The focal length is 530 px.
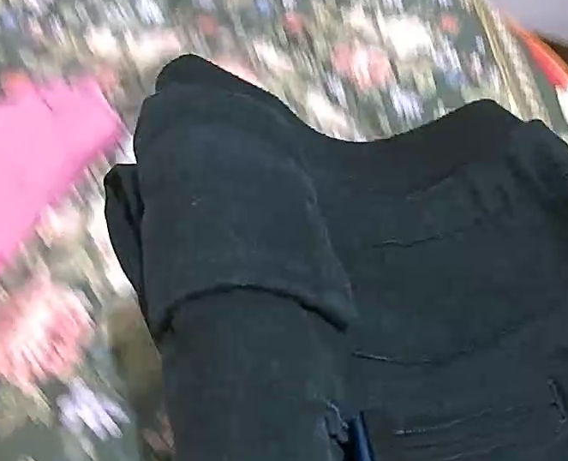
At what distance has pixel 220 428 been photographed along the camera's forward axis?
0.084m

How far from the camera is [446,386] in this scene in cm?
14.0

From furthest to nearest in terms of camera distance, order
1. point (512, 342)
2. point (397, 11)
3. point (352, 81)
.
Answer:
point (397, 11)
point (352, 81)
point (512, 342)

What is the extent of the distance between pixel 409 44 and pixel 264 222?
45.3 cm

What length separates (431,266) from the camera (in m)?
0.162

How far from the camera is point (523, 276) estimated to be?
0.544 feet

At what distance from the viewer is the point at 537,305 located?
0.160 m

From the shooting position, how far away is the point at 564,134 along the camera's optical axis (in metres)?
0.461

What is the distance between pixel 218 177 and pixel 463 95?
423 millimetres

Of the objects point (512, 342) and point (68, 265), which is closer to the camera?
point (512, 342)

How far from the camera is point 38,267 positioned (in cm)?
26.0

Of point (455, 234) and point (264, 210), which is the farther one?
point (455, 234)

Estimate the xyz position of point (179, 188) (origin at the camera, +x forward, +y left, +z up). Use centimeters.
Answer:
(11.8, 2.4, 1.0)

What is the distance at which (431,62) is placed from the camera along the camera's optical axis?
495 millimetres

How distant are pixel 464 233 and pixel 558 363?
0.177 feet

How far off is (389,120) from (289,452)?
1.302ft

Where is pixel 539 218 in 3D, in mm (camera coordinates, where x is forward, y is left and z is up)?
(177, -93, 6)

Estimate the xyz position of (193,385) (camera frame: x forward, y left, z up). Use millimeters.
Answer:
(91, 16, -27)

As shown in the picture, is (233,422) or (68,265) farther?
(68,265)

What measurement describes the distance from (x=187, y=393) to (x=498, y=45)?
544mm

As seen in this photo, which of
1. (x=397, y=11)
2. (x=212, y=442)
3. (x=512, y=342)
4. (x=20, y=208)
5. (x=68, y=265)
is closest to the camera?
(x=212, y=442)

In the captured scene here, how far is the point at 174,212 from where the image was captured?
0.373 feet

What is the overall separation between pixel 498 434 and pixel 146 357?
0.511 ft
